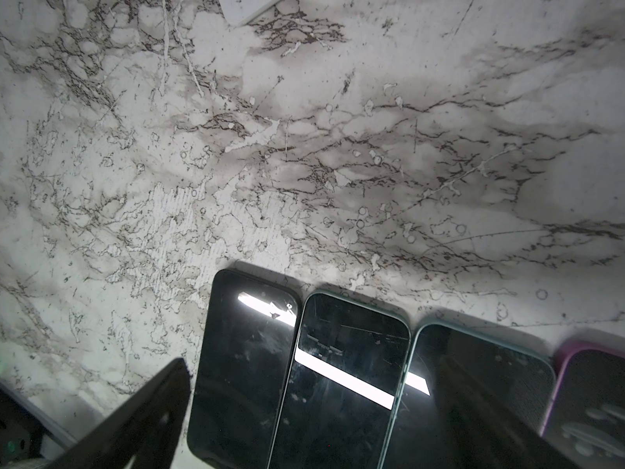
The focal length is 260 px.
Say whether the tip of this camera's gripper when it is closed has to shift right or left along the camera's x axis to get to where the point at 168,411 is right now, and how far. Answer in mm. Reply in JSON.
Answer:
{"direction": "left", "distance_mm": 43}

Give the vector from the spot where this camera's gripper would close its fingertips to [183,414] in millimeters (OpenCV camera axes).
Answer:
(-43, 11, -3)

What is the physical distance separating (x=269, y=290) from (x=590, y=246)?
0.188 metres

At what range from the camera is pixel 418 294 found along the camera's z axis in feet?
0.554

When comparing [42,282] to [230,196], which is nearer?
[230,196]

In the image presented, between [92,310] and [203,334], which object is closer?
[203,334]

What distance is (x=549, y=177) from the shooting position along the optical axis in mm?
146

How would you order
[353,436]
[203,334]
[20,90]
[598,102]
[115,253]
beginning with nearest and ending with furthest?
[598,102] < [353,436] < [203,334] < [115,253] < [20,90]

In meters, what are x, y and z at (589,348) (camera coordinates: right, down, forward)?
(0.142, 0.054, 0.137)

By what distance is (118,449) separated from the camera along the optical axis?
0.063 m

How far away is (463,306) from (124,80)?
31.1 centimetres

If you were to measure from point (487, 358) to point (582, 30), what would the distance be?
173 mm

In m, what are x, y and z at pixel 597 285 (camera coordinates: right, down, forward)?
(0.153, 0.026, 0.143)

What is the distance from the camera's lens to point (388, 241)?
17.2 cm

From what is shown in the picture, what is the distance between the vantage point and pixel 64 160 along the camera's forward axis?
0.815ft

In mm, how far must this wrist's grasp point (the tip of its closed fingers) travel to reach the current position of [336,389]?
98

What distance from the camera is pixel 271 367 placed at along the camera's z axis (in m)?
0.190

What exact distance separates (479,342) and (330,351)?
8.8 centimetres

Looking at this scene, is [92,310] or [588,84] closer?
[588,84]

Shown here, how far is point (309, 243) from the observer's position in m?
0.187

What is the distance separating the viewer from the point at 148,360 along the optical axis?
9.12 inches

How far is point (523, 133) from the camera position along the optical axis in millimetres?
147

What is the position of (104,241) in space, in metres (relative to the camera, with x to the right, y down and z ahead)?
(-0.191, 0.006, 0.239)

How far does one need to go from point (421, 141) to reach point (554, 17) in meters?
0.088

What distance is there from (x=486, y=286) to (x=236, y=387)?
0.183 m

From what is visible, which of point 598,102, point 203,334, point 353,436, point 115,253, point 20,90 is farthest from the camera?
point 20,90

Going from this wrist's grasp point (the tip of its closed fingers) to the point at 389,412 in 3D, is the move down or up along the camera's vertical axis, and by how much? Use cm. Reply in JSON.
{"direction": "down", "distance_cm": 5.8}
